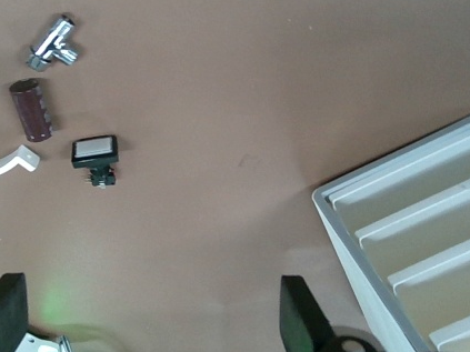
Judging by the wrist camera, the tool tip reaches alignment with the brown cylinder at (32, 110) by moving up.
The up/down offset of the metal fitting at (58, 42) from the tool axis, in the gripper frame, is 13.0 centimeters up.
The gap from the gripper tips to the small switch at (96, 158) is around 31.6 centimeters.
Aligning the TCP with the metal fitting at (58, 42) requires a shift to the left.
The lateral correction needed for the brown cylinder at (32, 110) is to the left.
